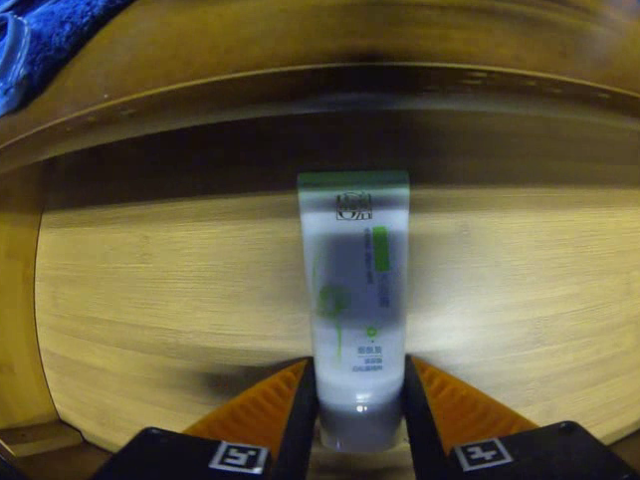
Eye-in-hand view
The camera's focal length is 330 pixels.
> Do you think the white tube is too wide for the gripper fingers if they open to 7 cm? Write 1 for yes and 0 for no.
0
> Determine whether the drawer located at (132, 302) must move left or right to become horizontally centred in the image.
right
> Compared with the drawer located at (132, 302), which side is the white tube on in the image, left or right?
right
